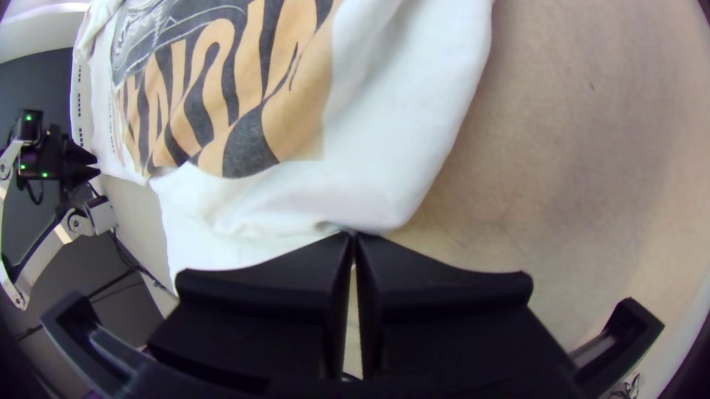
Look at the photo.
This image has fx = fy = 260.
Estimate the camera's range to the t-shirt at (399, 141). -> 9.1cm
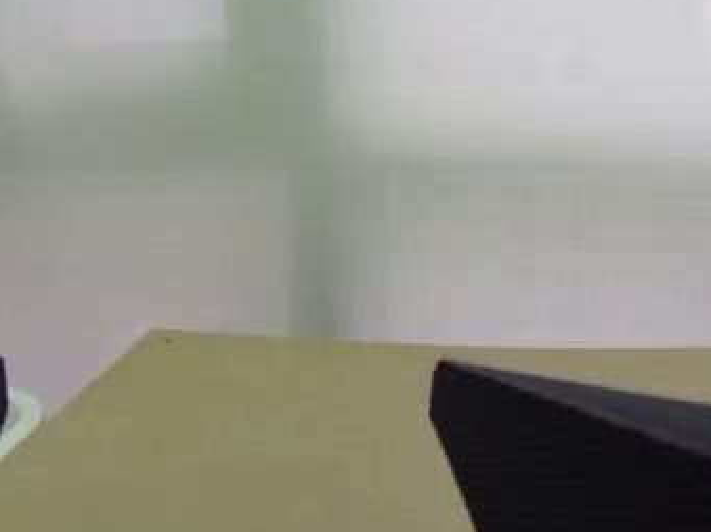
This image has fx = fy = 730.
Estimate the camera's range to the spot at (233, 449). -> 41.4cm
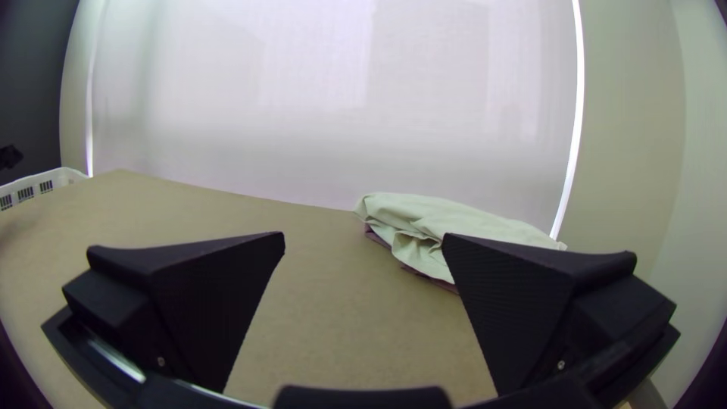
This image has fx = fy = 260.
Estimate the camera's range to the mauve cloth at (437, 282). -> 31.9cm
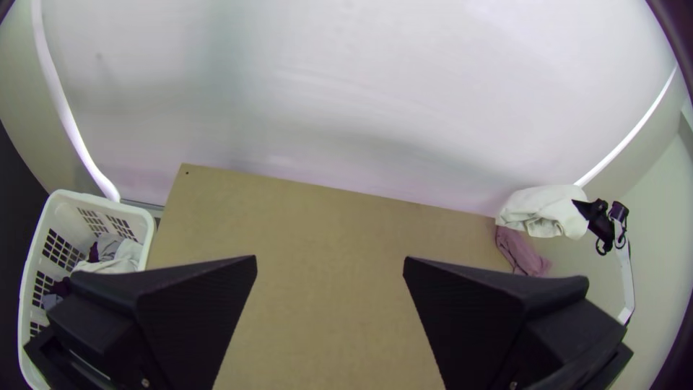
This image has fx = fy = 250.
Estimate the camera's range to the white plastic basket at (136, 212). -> 42.5cm
